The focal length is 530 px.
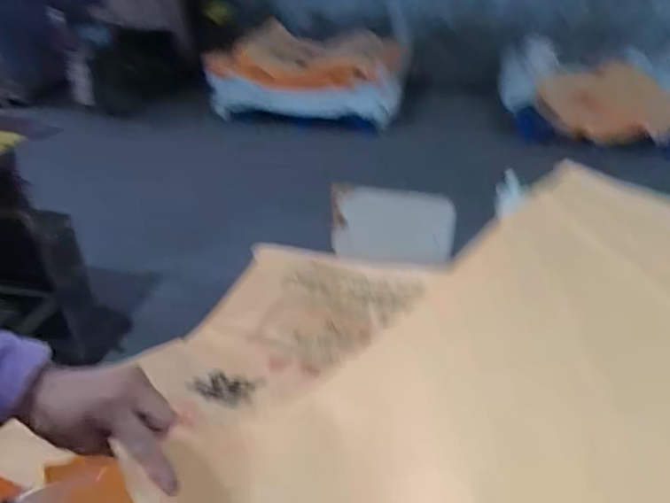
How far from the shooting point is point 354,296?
1336mm

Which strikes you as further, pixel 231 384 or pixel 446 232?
pixel 446 232

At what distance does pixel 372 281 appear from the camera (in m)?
1.346

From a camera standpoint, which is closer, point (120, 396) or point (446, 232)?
point (120, 396)

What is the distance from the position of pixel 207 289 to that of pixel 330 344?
139.0cm

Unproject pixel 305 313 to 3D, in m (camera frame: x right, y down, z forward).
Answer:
(-0.074, 0.153, 1.318)

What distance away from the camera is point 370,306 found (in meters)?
1.303

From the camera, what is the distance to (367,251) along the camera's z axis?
148.1 centimetres

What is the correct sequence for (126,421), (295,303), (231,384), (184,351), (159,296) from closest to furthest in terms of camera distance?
(126,421) < (231,384) < (184,351) < (295,303) < (159,296)

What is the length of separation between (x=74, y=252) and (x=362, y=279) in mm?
1335

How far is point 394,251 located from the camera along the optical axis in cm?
146.7

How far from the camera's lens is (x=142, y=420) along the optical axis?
40.7 centimetres

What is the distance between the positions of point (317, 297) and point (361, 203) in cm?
27.5

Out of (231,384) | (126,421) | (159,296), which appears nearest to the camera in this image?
(126,421)

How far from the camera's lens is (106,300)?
2.166 meters

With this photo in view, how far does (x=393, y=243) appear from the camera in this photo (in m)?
1.458

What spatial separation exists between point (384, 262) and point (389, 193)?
193 mm

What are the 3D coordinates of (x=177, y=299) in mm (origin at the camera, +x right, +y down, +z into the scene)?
(-701, 215, 2363)

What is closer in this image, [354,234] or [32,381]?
[32,381]

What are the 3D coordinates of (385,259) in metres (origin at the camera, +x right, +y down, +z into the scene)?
(0.142, 0.021, 1.474)

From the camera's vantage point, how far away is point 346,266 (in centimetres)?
141.5

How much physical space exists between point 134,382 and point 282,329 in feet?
2.770

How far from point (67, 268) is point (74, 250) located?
7.8cm
